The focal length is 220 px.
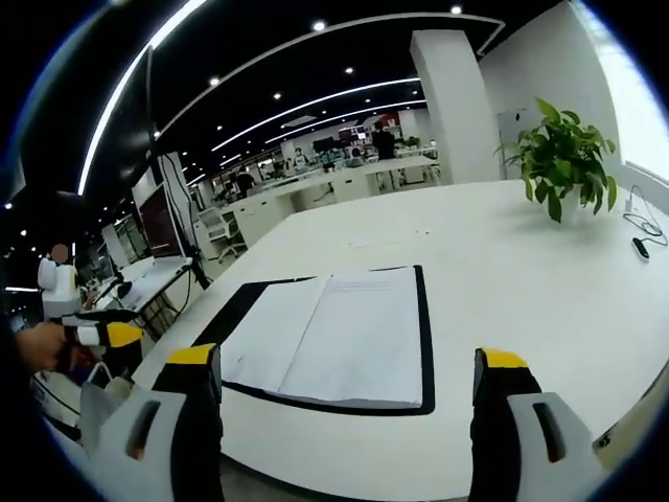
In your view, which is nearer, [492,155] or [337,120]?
[492,155]

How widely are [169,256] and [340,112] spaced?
21.474 feet

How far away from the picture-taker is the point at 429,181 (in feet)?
14.369

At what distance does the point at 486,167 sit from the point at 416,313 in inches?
112.91

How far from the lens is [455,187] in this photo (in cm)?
96.2

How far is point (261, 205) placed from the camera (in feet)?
8.714

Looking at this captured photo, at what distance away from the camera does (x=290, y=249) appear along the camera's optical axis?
759mm

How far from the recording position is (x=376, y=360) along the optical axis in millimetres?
266

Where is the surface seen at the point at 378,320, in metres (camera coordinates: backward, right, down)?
(-0.336, 0.057, 0.102)

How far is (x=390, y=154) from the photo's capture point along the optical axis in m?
4.150

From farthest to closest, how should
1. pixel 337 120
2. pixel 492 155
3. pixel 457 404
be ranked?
1. pixel 337 120
2. pixel 492 155
3. pixel 457 404

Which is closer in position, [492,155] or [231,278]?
[231,278]

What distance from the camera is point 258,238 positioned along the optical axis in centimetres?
282.4

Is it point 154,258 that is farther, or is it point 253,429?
point 154,258

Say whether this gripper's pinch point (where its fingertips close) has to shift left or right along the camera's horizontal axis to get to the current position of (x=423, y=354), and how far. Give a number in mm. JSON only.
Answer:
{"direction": "right", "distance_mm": 105}

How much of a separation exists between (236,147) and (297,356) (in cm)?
646.3

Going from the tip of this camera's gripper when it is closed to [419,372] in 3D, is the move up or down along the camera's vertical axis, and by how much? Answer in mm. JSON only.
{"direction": "down", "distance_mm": 80}

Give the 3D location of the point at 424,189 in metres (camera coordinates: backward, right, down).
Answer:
(-1.033, 0.415, -0.337)

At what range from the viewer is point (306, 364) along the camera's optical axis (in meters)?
0.289

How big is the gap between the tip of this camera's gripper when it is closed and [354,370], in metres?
0.160

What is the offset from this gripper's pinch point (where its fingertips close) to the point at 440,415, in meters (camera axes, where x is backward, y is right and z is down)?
(-0.054, 0.104, 0.114)

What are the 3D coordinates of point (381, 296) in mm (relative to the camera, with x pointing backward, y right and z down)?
(-390, 68, 73)

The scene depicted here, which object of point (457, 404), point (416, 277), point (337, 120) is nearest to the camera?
point (457, 404)

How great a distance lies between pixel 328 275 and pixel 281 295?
0.119 meters

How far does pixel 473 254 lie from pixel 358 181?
82.65 inches

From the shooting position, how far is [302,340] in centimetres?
33.8

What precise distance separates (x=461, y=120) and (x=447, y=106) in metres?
0.244
